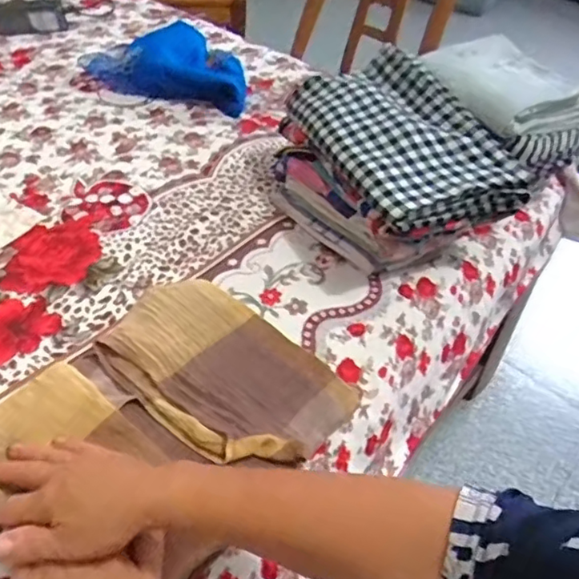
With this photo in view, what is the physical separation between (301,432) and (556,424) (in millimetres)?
779

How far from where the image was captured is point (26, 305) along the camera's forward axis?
0.59 meters

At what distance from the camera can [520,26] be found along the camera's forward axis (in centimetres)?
204.6

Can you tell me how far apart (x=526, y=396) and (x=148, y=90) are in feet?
2.90

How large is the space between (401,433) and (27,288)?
0.42 meters

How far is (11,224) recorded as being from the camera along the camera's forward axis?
0.67m

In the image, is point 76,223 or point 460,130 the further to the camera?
point 76,223

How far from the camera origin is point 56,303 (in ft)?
1.96

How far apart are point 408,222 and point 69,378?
0.33 metres

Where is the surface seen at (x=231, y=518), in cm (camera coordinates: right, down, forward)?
(-3.6, 14.2, 36.2)

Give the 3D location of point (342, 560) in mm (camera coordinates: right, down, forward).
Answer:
(32, 165, 352)

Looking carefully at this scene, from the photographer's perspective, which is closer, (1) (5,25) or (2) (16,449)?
(2) (16,449)

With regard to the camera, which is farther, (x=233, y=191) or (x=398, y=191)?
(x=233, y=191)

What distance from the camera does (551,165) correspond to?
0.67m

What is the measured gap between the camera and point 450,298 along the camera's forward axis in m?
0.63

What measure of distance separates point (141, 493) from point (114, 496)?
0.02 meters

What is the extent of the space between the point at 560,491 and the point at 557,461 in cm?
5.6

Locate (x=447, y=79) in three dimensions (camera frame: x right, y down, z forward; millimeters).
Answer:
(180, -240, 662)

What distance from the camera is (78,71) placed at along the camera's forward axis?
3.131ft

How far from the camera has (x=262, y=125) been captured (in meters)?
0.88

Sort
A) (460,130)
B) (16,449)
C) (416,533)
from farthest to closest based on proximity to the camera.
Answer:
(460,130)
(16,449)
(416,533)

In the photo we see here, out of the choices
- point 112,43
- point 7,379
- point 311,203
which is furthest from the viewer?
point 112,43

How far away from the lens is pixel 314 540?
357 mm
